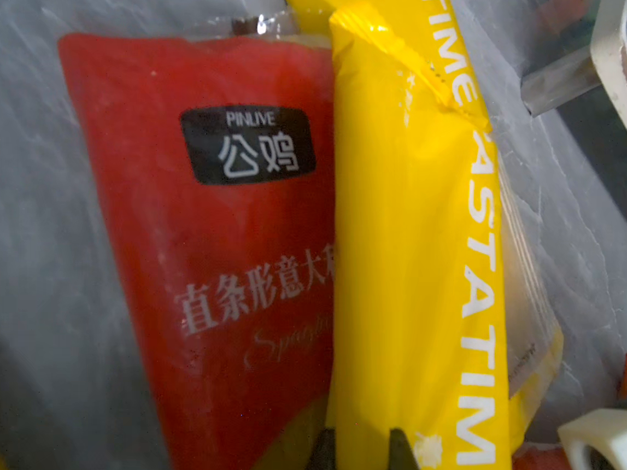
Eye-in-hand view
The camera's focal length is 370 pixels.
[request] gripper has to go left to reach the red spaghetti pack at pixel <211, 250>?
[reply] Yep
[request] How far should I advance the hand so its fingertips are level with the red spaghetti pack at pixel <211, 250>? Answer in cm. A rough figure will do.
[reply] Still 2 centimetres.
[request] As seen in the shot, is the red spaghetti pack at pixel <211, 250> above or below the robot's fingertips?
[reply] The red spaghetti pack at pixel <211, 250> appears above the robot's fingertips in the shot.
